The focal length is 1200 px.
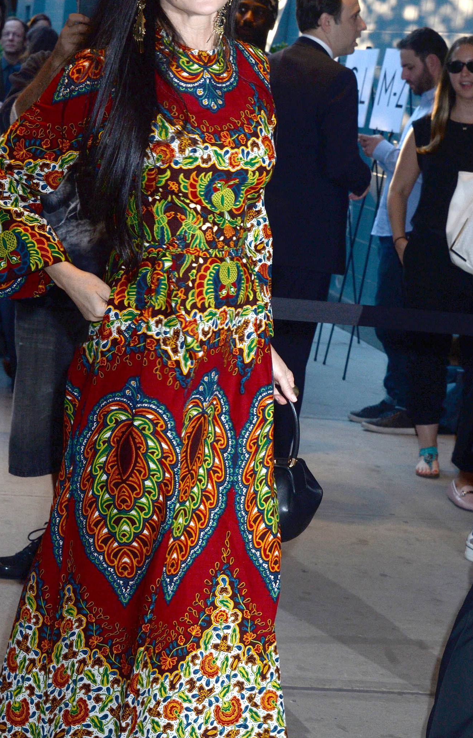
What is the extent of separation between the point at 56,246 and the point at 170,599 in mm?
697

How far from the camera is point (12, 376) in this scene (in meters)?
6.67

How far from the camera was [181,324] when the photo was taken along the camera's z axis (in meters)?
2.23

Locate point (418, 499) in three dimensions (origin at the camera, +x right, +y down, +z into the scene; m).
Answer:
(0.80, 0.58, 5.29)

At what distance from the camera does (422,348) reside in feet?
18.3

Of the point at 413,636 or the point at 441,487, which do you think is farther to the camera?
the point at 441,487

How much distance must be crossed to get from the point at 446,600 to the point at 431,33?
147 inches

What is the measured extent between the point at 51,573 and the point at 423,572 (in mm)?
2346

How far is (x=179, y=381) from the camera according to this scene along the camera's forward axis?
2.24 meters

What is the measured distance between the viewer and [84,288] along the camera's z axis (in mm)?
2232

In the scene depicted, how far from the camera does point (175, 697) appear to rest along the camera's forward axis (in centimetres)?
222

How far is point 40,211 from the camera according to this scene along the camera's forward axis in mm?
2304

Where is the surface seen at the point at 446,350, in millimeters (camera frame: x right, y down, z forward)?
(978, -85, 5623)

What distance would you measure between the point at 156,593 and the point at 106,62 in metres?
0.99

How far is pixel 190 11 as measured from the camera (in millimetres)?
2253

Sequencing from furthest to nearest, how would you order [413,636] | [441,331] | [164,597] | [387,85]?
[387,85] > [441,331] > [413,636] > [164,597]

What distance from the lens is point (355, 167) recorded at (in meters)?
4.77

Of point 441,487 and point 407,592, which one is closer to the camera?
point 407,592

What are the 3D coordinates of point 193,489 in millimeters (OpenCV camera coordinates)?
(-81, 227, 2249)

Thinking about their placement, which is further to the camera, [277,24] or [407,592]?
[277,24]

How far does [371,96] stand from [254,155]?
8027mm

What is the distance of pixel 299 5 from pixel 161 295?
9.94 ft

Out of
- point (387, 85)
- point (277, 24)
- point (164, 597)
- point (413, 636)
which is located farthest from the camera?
point (277, 24)
